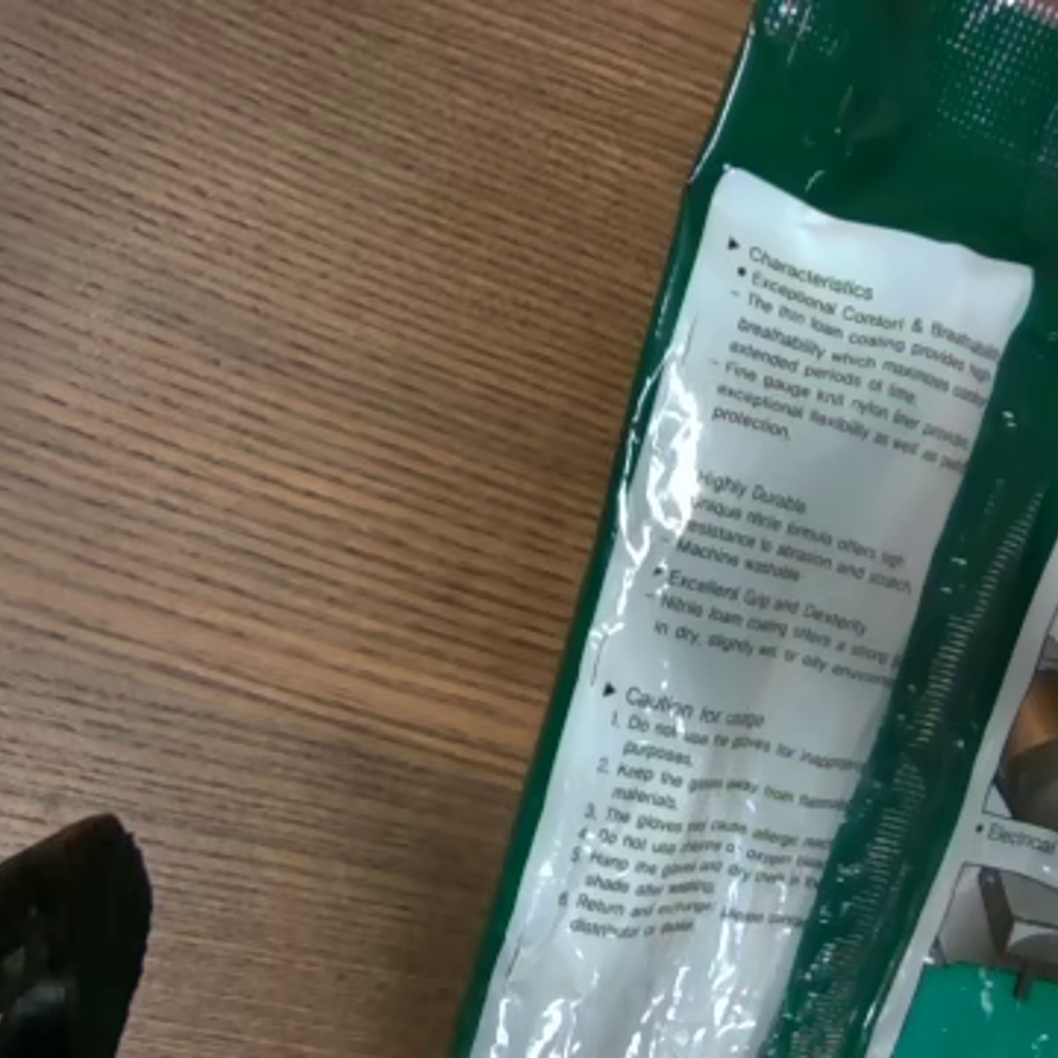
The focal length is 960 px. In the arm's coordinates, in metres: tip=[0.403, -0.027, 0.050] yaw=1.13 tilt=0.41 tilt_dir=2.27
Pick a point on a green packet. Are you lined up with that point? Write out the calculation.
Green packet: pixel (1038, 342)
Spot straight below the gripper: (584, 730)
Offset right in the image ≈ 0.072 m
Offset up in the image ≈ 0.060 m
Image right, in the arm's axes = (cos(yaw), sin(yaw)) = (cos(1.13), sin(1.13)) = (0.427, 0.904)
Image up, in the arm's axes = (-sin(yaw), cos(yaw)) = (-0.904, 0.427)
Move = offset right × image right + offset up × image up = 0.072 × (0.427, 0.904) + 0.060 × (-0.904, 0.427) = (-0.023, 0.091) m
Target = tip + move = (0.403, -0.027) + (-0.023, 0.091) = (0.380, 0.064) m
Distance to move = √((-0.023)² + 0.091²) = 0.094 m
Lined up (within 0.02 m)? 0.094 ≥ 0.02, so no
